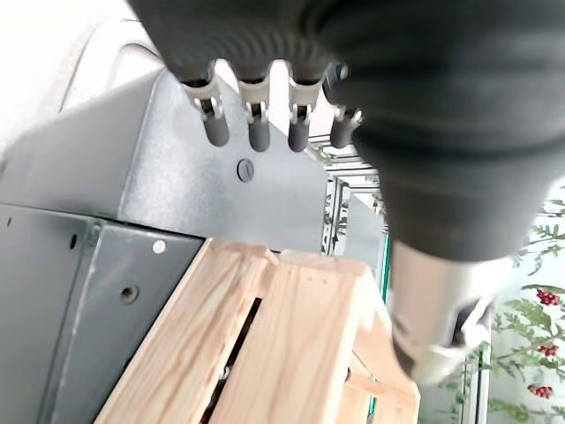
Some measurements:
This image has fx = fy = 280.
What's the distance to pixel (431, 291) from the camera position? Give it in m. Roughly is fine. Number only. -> 0.07
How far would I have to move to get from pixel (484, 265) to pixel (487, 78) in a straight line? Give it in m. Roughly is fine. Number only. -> 0.04
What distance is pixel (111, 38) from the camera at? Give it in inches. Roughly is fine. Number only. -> 20
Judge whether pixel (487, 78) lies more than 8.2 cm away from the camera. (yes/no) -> No.
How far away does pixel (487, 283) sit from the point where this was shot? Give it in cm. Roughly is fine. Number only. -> 7
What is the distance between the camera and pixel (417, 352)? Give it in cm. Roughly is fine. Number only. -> 9
